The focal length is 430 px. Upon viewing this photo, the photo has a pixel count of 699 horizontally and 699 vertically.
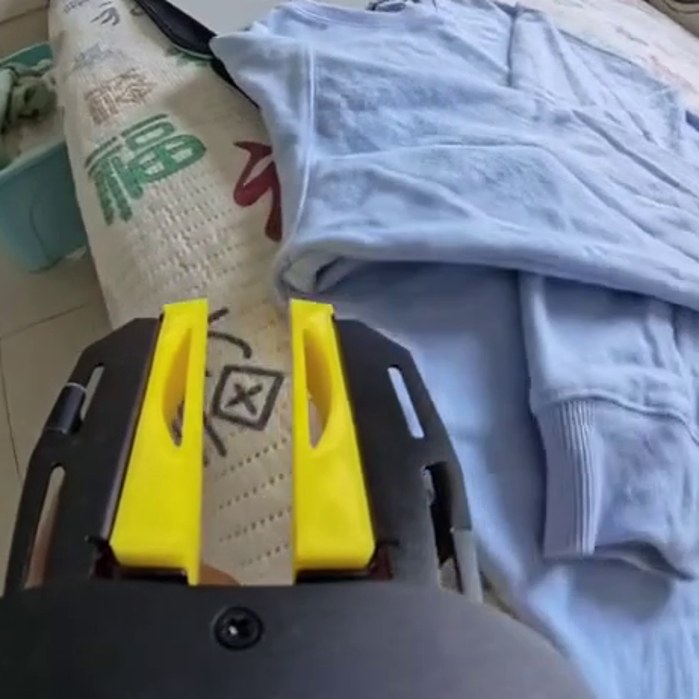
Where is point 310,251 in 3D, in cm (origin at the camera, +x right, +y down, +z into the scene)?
(-1.7, -4.5, 19.5)

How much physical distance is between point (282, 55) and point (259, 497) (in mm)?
294

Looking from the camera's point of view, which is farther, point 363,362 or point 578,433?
point 578,433

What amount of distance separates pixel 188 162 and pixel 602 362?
27.6 cm

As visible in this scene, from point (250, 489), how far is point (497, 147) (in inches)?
9.54

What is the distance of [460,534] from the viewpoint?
2.91 inches

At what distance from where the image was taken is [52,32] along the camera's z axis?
434 millimetres

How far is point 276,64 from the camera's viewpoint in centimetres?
26.2

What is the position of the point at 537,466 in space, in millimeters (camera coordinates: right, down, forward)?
(84, 52, 180)

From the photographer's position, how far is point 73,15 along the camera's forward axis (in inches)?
16.59

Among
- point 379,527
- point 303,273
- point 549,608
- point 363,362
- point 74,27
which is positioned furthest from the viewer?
point 74,27

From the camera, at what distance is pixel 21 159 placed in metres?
0.486

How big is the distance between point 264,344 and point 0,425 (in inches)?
26.75

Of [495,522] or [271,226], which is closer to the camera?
[495,522]

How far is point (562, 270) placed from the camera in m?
0.204

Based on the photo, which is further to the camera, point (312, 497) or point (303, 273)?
point (303, 273)

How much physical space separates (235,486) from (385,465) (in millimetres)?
123

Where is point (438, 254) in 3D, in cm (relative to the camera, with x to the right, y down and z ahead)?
(4.3, -4.3, 19.7)

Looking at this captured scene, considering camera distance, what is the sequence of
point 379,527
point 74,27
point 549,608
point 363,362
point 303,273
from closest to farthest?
1. point 379,527
2. point 363,362
3. point 549,608
4. point 303,273
5. point 74,27

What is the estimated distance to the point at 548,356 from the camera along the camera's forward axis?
7.25 inches

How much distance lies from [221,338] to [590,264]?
195mm

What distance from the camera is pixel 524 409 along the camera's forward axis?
0.190 metres

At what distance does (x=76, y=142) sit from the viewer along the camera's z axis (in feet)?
0.983
